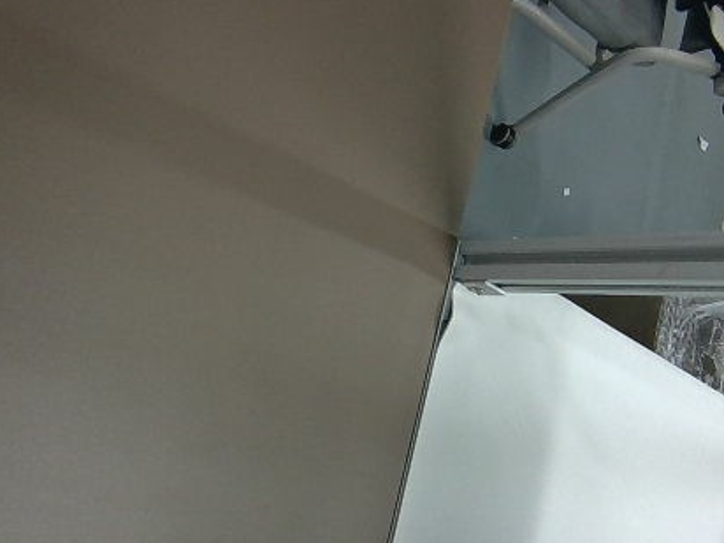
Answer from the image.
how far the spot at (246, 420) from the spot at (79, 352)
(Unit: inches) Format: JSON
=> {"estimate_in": 4.3}
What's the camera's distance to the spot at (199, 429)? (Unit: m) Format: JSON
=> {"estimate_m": 0.432}
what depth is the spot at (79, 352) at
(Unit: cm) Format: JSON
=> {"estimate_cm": 38.6}
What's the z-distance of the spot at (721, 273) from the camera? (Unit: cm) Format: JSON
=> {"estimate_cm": 45.9}
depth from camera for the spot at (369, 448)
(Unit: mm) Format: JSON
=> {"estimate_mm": 522}
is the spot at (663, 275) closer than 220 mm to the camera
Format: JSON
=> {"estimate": false}
